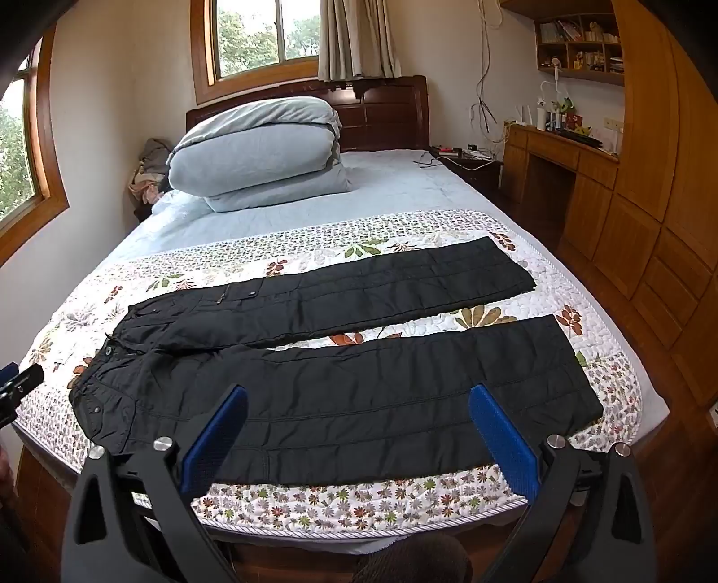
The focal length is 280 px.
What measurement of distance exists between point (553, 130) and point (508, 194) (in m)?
0.709

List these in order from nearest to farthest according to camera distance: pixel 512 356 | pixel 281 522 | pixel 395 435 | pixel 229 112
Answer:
pixel 281 522
pixel 395 435
pixel 512 356
pixel 229 112

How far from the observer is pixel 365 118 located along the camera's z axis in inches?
64.06

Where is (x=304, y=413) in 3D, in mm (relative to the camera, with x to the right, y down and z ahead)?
(-73, 146, 349)

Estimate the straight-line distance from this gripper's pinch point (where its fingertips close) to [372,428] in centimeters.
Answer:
23.1

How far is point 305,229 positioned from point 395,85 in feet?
5.134

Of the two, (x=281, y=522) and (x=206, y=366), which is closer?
(x=281, y=522)

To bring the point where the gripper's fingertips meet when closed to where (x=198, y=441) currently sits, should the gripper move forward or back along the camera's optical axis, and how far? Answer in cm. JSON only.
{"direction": "back", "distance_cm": 5.7}

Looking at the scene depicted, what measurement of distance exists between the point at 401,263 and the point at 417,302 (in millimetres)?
130

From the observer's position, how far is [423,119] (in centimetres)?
163.0

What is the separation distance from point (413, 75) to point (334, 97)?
62.2 cm

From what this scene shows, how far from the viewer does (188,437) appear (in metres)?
0.071

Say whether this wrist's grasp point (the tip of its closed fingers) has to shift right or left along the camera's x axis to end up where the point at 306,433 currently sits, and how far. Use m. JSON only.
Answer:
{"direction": "left", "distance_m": 0.069}

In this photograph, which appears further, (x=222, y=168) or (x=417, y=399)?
(x=222, y=168)

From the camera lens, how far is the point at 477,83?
1.521 m

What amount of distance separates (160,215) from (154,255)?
395 mm

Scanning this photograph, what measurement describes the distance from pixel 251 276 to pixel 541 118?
85.18 inches

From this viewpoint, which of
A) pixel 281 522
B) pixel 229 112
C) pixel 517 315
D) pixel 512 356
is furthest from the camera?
pixel 229 112

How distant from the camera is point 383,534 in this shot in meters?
0.224

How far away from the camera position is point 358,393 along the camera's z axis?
0.369 m

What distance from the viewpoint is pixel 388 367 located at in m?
0.398

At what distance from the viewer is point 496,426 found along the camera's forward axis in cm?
8.9

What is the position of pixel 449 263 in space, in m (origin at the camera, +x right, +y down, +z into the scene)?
(0.198, -0.092, 0.579)

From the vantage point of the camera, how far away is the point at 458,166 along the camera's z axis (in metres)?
1.616

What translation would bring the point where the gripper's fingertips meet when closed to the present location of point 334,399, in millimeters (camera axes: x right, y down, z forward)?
(-36, 92, 235)

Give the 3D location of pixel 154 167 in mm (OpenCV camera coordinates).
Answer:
(-1602, -1083, 1522)

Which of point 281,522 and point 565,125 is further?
point 565,125
